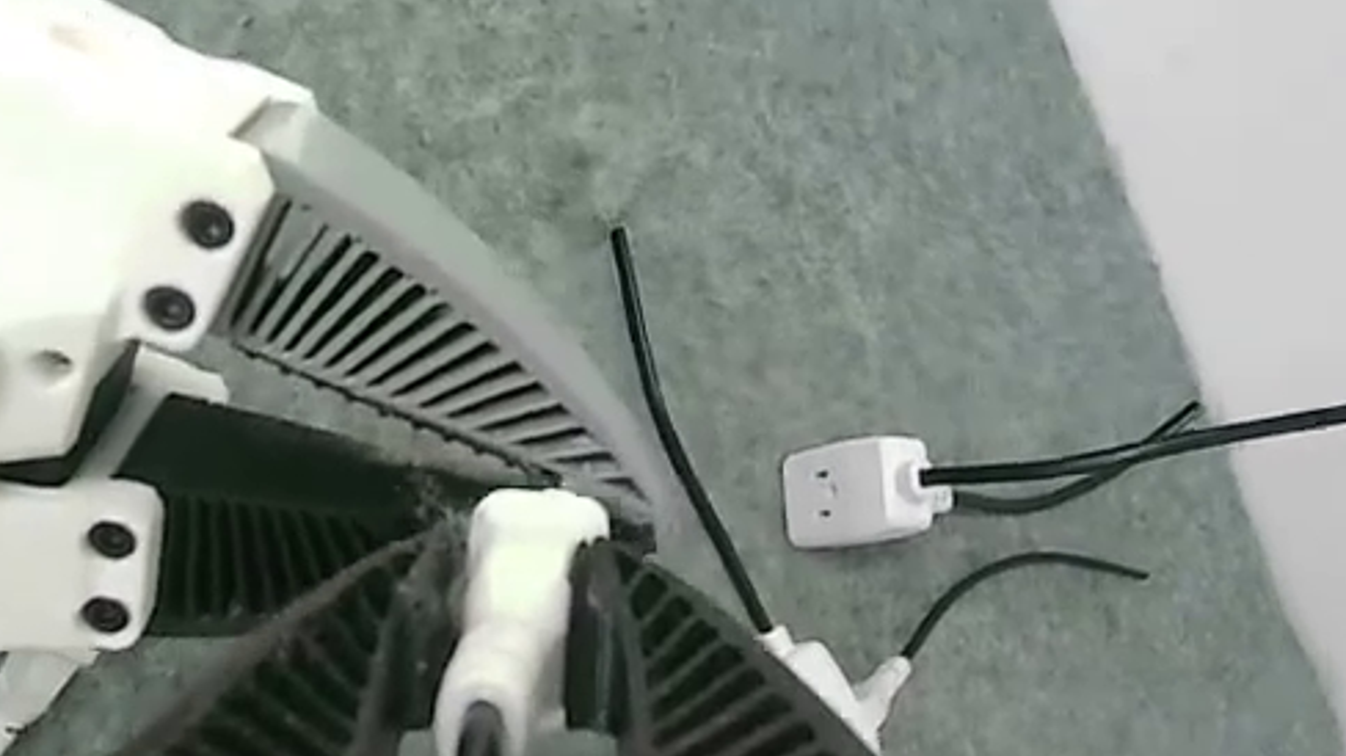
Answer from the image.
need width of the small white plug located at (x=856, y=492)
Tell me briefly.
Something like 0.030 metres.

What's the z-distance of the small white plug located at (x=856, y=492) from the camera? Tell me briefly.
Around 0.376 metres.

